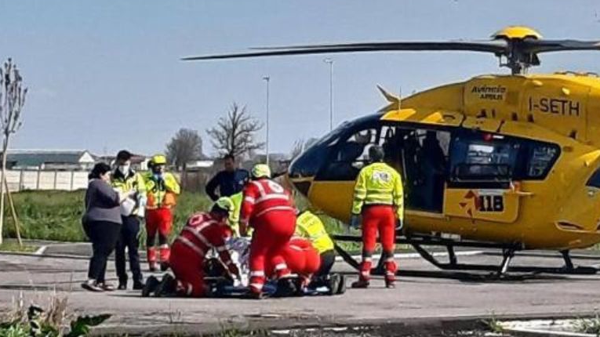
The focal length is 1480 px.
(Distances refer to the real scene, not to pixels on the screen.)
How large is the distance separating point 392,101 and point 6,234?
15738 millimetres

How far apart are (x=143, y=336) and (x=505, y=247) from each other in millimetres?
9887

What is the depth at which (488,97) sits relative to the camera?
2108 cm

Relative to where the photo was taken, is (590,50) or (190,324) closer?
(190,324)

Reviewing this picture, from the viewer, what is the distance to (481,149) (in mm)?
20941

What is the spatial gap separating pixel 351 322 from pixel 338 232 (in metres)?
15.0

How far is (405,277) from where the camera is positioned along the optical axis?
21.2 m

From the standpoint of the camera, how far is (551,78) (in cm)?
2070

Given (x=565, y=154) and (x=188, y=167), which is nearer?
(x=565, y=154)

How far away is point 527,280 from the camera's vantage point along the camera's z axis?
21.0 m

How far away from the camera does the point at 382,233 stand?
19336mm

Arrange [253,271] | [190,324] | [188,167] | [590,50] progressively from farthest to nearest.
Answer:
[188,167]
[590,50]
[253,271]
[190,324]

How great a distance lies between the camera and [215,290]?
17.4m

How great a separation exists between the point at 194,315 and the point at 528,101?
7.73 m

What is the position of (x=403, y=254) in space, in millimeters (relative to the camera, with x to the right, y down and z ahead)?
(1928, 1599, 27561)

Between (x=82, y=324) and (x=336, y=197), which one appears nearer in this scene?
(x=82, y=324)

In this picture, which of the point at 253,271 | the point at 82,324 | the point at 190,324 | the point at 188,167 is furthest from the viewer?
the point at 188,167

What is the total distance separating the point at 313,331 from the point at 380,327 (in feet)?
2.33

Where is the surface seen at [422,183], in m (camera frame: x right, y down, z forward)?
(1.76, 0.22, 21.34)

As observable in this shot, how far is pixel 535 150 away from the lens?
67.8 feet

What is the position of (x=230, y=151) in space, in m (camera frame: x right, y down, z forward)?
(-1.14, -0.28, 24.15)

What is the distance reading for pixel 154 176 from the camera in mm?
22844

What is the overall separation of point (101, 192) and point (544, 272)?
743 cm
